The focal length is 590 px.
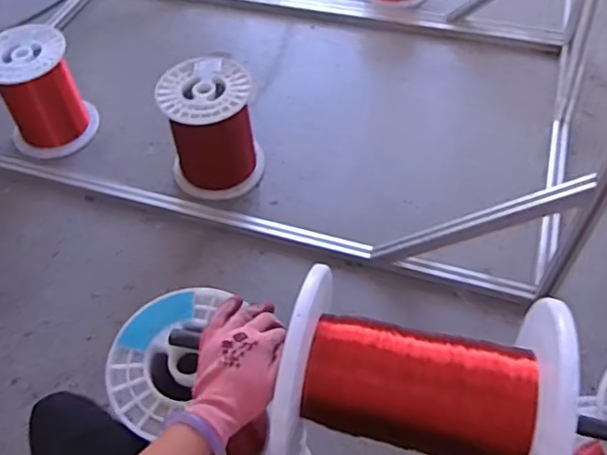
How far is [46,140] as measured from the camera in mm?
1407

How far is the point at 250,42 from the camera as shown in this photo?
5.332ft

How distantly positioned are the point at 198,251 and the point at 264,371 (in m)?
0.673

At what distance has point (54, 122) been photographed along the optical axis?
4.491 feet

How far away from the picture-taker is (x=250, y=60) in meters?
1.570

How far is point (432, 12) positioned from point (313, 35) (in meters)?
0.368

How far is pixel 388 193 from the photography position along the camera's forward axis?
1361 millimetres

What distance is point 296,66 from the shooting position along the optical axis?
1573 millimetres

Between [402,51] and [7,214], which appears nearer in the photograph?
[7,214]

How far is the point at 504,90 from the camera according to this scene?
1.516 metres

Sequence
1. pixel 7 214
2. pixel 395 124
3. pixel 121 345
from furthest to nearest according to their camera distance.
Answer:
pixel 395 124
pixel 7 214
pixel 121 345

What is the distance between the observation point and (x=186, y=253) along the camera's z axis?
3.897 ft

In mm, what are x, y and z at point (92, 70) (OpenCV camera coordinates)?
(-566, -423, 1562)

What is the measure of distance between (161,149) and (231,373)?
37.37 inches

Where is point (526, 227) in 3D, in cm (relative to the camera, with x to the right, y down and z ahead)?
(45.5, -0.1, 122.0)

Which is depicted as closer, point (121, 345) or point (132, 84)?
point (121, 345)

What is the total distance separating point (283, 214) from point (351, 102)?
43.1 cm

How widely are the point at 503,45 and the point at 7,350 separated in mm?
1387

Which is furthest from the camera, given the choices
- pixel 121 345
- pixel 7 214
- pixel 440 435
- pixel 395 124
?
pixel 395 124

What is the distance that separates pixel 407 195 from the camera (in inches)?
53.28

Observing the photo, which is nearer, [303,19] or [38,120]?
[38,120]

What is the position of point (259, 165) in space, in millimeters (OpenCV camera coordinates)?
(-103, -143, 1359)

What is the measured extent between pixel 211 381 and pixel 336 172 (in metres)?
0.913
